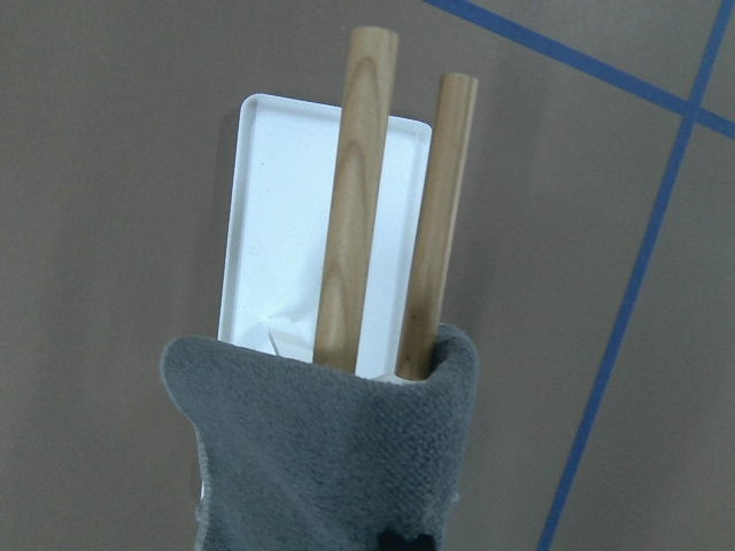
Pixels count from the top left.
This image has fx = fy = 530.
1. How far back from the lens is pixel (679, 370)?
37.9 centimeters
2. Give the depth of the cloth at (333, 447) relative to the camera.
13.0 centimeters
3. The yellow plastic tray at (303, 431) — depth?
can't see any yellow plastic tray
